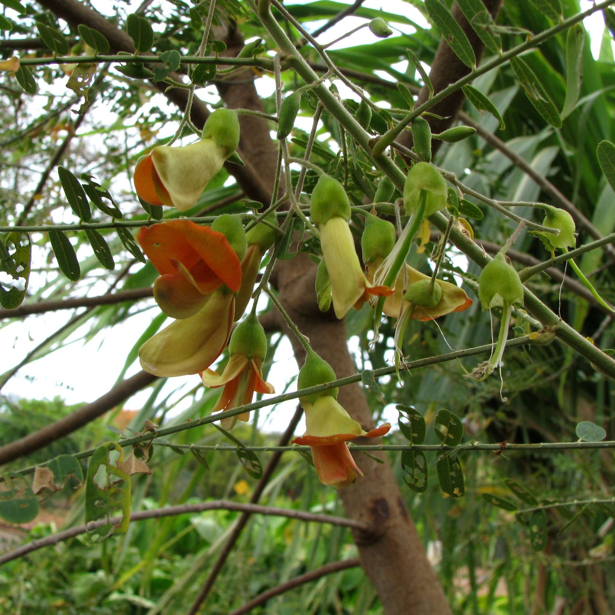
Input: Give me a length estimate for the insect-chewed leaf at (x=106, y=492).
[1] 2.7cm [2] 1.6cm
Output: 1
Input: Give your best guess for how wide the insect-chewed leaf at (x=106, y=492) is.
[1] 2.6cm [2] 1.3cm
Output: 2
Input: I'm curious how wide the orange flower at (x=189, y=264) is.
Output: 2.5cm
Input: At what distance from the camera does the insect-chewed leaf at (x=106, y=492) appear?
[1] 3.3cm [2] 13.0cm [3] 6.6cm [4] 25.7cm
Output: 4
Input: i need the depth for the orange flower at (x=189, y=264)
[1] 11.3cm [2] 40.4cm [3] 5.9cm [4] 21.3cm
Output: 4
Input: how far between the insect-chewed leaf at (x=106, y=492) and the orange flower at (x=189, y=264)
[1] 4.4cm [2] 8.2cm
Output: 2
